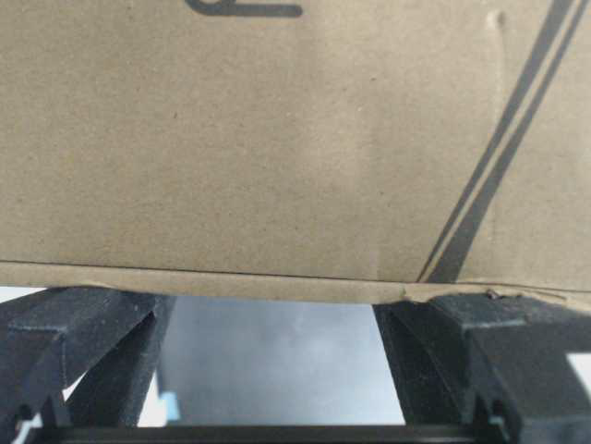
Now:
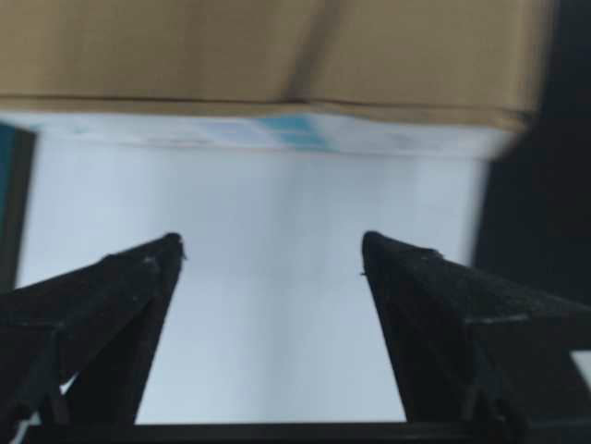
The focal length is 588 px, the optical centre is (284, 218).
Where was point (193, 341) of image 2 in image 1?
out of view
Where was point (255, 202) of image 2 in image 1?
out of view
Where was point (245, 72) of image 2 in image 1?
out of view
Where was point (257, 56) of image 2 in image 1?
out of view
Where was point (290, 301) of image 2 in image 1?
out of view
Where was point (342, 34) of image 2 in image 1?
out of view
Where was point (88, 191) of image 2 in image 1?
out of view
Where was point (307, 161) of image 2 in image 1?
out of view
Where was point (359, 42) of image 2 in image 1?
out of view
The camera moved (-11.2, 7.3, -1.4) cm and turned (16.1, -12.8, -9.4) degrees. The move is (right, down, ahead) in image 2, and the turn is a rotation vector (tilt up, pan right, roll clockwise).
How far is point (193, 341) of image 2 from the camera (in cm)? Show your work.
In image 1: out of view, so can't triangulate
Depth ≈ 28.9 cm
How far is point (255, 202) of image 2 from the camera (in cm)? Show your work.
In image 1: out of view, so can't triangulate
Depth ≈ 28.5 cm
